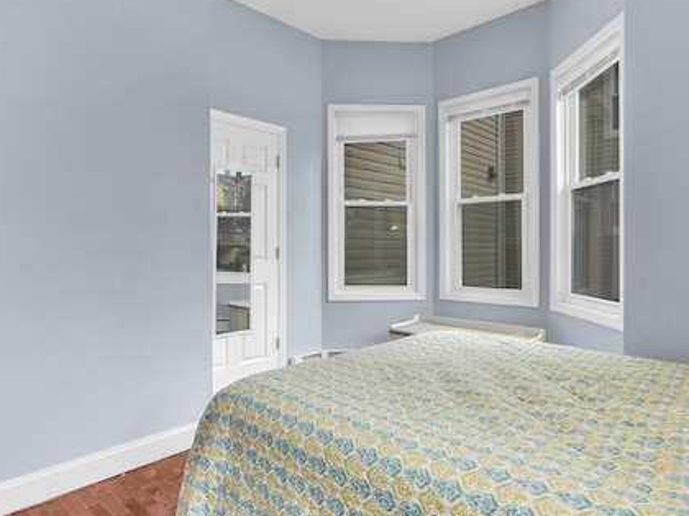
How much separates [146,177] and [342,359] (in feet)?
4.75

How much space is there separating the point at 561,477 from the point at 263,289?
9.57 feet

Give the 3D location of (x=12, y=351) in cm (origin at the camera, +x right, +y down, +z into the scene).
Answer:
(-141, 40, 207)

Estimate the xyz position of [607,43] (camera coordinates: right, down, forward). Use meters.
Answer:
(1.51, -1.23, 2.63)

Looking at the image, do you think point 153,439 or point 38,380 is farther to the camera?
point 153,439

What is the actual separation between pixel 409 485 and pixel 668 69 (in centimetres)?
220

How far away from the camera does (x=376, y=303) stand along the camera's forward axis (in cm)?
406

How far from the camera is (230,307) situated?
11.4 feet

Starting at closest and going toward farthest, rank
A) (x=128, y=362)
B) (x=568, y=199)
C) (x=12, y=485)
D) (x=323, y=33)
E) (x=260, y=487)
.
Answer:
(x=260, y=487), (x=12, y=485), (x=128, y=362), (x=568, y=199), (x=323, y=33)

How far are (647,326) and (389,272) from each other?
7.17 feet

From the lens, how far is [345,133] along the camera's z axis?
4040 mm

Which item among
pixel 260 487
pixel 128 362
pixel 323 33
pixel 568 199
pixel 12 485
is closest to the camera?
pixel 260 487

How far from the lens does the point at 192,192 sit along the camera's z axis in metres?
2.70

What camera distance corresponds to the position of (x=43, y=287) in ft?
7.06

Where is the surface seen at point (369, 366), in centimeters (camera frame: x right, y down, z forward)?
(10, 42, 183)

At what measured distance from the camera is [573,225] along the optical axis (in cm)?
320

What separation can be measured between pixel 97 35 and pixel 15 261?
3.75 ft

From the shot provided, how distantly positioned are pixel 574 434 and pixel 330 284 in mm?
2947

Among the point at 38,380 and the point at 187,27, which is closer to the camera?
the point at 38,380

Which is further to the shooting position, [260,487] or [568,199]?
[568,199]

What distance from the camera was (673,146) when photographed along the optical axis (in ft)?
6.88

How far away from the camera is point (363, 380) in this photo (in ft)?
5.35

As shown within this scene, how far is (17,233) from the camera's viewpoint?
6.79 feet
